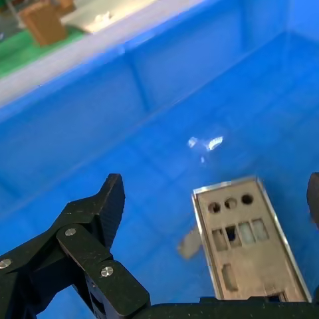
Depth-wise, the plate @ <248, 245> or the surface at <30, 162>: which comes first?
Answer: plate @ <248, 245>
Depth ordering question: the surface at <54, 123> in front of the surface at <309, 227> relative to the camera?
Answer: No.
What depth would a depth sensor at the camera report for the surface at <313, 279>, in metres? Leave out the unit.
Answer: 0.157
Not the pixel distance, the real one: how far is the plate @ <248, 245> from the surface at <30, 162>, in metres? Leave out the unit.
Answer: 0.164
